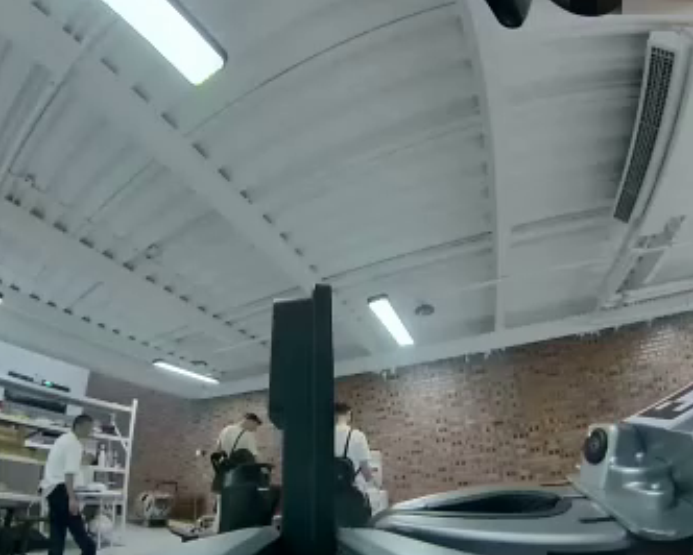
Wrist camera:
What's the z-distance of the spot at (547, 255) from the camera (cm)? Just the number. 278.7
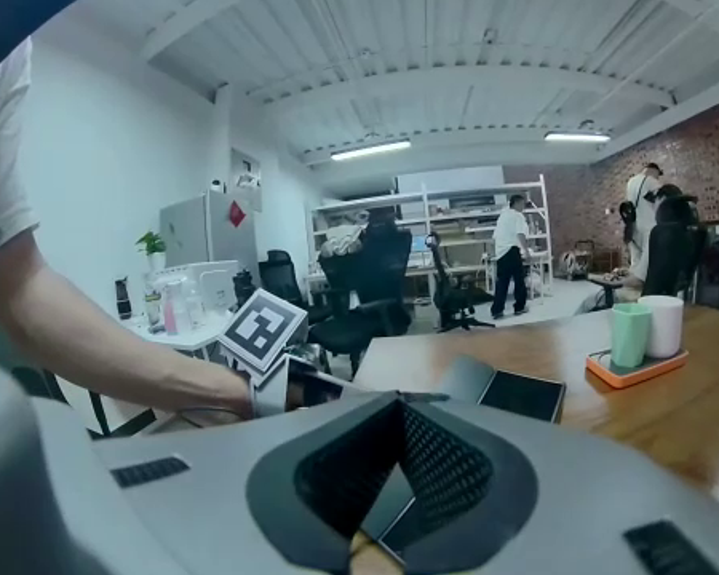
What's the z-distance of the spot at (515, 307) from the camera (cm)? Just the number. 251.8
